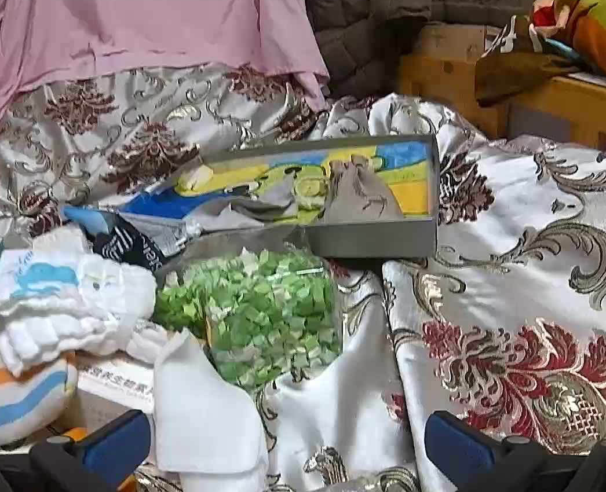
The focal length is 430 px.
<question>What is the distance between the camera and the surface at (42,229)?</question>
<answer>approximately 45.1 centimeters</answer>
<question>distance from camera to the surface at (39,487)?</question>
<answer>approximately 6.4 centimeters</answer>
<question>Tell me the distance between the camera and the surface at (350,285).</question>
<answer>approximately 35.4 centimeters</answer>
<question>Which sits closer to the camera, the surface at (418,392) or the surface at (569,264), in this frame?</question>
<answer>the surface at (418,392)</answer>
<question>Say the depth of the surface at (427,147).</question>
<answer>approximately 52.8 centimeters</answer>
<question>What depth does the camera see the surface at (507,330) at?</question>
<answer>approximately 28.2 centimeters</answer>
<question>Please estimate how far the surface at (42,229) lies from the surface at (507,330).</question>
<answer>approximately 49.8 centimeters</answer>
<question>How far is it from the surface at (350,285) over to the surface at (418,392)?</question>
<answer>approximately 13.3 centimeters</answer>
